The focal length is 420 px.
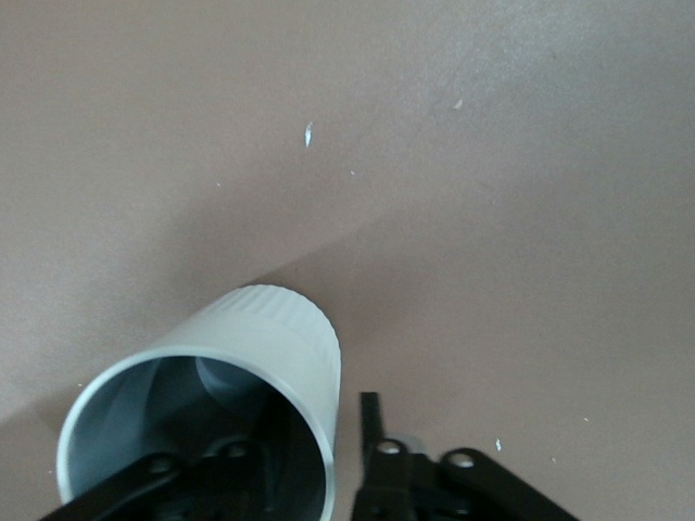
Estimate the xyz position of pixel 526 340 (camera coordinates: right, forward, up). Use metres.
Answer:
(0.088, 0.208, -0.039)

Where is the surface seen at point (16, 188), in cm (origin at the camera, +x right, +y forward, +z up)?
(-16.0, 19.9, 3.5)

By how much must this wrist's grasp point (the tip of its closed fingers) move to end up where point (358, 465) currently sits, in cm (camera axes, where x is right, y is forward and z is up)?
(1.5, 5.5, -4.6)

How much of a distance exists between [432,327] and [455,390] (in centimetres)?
3.6

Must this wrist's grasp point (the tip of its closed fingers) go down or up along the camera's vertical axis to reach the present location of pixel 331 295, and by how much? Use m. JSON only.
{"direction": "up", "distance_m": 0.043}

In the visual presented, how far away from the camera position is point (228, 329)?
13.7 centimetres

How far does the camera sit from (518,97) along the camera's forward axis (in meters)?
0.189

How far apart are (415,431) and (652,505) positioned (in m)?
0.132

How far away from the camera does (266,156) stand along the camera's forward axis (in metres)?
0.197

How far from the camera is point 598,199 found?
0.641 feet

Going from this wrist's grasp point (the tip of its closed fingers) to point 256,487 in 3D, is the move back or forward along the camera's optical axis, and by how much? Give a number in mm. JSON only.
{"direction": "back", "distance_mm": 55}

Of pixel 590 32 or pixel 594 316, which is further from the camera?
pixel 594 316

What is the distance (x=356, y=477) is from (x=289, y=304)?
4.20 inches

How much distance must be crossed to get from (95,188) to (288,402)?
138 millimetres

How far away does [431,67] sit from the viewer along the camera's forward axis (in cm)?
18.8

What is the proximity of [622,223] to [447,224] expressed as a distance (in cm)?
8.2

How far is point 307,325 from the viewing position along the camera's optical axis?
0.174 metres

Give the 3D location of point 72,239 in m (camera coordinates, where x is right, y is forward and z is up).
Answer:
(-0.136, 0.203, 0.011)

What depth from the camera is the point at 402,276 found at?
20.5cm

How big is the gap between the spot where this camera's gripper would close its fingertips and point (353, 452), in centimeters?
6.8

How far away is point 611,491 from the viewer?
0.724 feet

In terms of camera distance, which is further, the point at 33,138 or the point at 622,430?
the point at 622,430

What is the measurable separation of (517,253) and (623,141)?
0.069m

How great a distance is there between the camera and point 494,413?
0.216 metres
